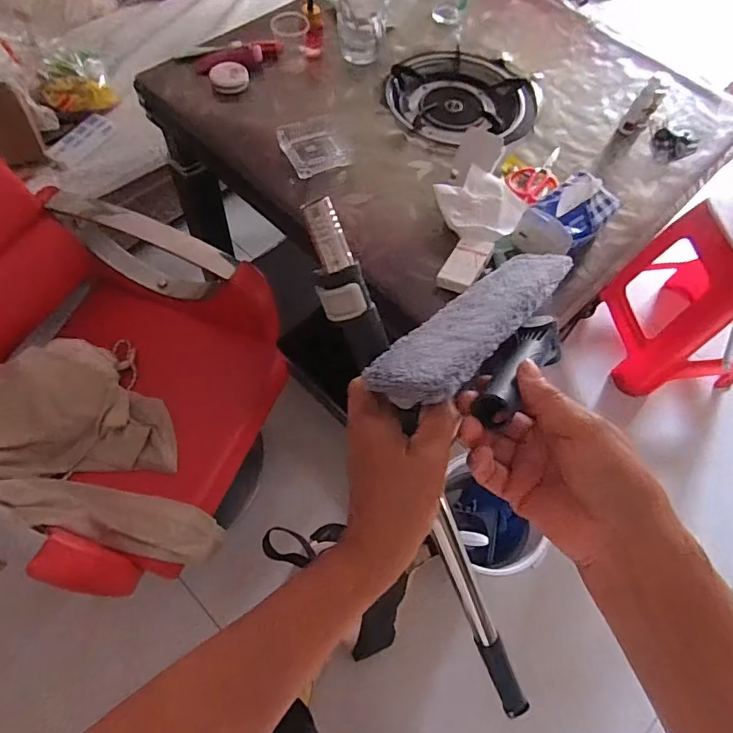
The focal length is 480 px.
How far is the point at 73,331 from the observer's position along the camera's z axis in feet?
3.534

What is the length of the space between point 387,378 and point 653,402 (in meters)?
1.553

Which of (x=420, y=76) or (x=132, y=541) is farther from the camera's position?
(x=420, y=76)

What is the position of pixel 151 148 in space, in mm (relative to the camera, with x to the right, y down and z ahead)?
(-583, -583, 1323)

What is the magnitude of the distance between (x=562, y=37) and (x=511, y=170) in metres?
0.440

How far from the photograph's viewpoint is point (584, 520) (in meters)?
0.252

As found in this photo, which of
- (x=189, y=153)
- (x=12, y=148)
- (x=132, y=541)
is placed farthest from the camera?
(x=12, y=148)

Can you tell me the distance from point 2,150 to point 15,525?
3.068 ft

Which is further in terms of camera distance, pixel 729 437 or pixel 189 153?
pixel 729 437

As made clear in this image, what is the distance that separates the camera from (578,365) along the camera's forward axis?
1654mm

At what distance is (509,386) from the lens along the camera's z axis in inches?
11.26

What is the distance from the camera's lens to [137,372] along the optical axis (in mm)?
990

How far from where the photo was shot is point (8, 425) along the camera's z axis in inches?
31.56

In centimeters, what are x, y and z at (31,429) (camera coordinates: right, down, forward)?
(-60.1, 11.4, 83.2)

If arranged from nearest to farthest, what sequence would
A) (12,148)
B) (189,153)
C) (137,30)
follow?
1. (189,153)
2. (12,148)
3. (137,30)

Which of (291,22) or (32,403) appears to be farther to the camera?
(291,22)

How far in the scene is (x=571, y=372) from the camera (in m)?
1.637

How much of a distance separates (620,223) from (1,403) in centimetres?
112.4

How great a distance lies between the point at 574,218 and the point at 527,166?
0.670 feet

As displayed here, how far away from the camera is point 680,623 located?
0.743ft

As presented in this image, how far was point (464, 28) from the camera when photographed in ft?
3.689

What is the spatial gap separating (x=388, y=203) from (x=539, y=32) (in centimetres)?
60.4

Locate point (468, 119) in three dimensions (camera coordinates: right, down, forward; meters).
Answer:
(0.198, -0.481, 0.995)
